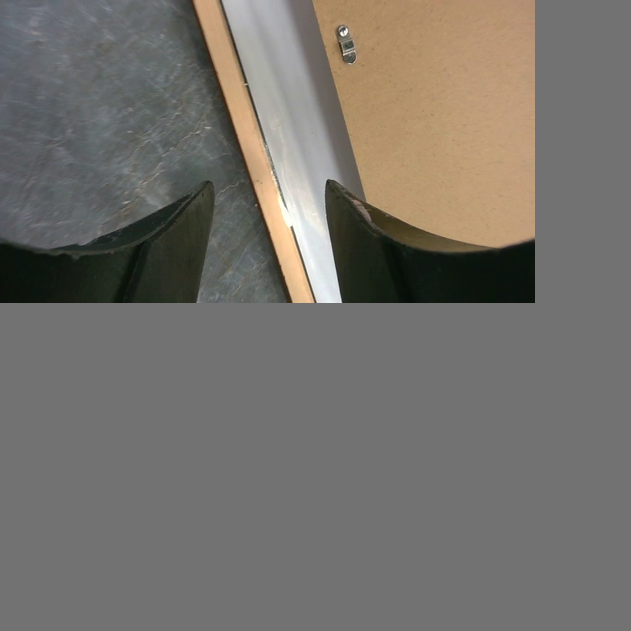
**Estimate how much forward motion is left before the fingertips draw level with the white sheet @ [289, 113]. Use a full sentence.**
In the gripper's forward direction, the gap from the tips to the white sheet @ [289, 113] measures 87 millimetres.

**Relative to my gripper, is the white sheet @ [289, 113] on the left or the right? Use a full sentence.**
Relative to my fingers, the white sheet @ [289, 113] is on my right.

